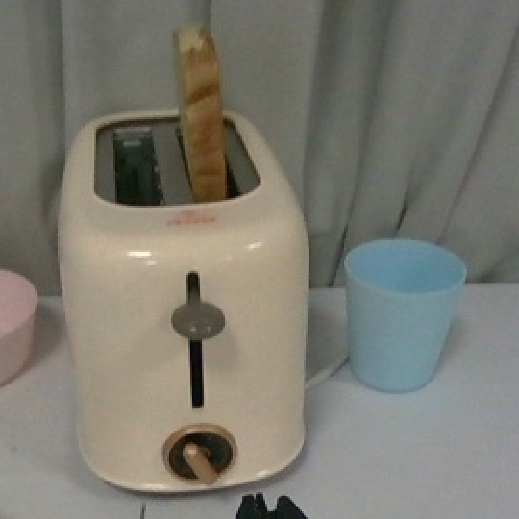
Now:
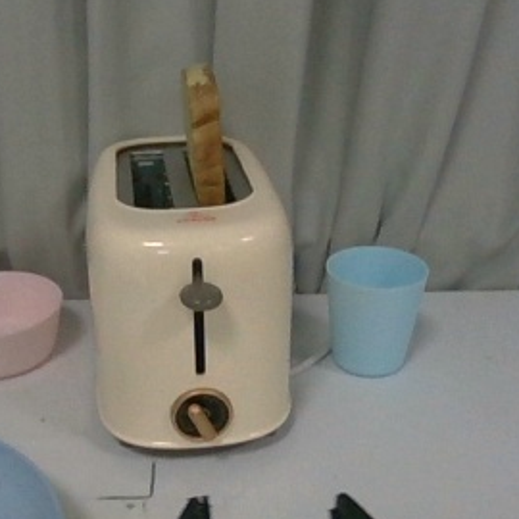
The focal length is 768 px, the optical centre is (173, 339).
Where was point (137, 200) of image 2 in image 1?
[120, 194]
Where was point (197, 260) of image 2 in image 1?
[192, 274]
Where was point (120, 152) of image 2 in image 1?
[100, 131]
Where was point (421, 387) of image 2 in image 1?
[455, 405]
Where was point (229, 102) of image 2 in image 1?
[230, 70]
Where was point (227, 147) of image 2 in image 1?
[228, 123]
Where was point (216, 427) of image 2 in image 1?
[217, 468]
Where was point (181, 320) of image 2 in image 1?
[174, 345]
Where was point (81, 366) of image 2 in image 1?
[60, 379]
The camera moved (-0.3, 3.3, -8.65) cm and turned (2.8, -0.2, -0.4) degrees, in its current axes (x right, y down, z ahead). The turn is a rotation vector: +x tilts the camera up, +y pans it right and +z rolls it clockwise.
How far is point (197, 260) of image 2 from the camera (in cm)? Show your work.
Match in image 1: (192, 274)
Lens distortion: small
Without the rotation = (192, 274) rotated by (-2.8, 0.2, 0.4) degrees = (195, 312)
Shift in y = 312 − 260 = 52 px
Pixels from centre = 312 − 339 = -27 px
Depth = (focal length × move down − pixels from centre × move ahead) ÷ shift = (768 × 3.3 − (-27) × (-8.65)) ÷ 52 = (2534.4 − 233.55) ÷ 52 = 2300.85 ÷ 52 = 44.2 cm
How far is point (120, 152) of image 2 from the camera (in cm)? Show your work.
Match in image 1: (100, 131)
Lens distortion: small
Without the rotation = (100, 131) rotated by (-2.8, 0.2, 0.4) degrees = (105, 170)
Shift in y = 170 − 152 = 18 px
Pixels from centre = 170 − 339 = -169 px
Depth = (focal length × move down − pixels from centre × move ahead) ÷ shift = (768 × 3.3 − (-169) × (-8.65)) ÷ 18 = (2534.4 − 1461.85) ÷ 18 = 1072.55 ÷ 18 = 59.6 cm
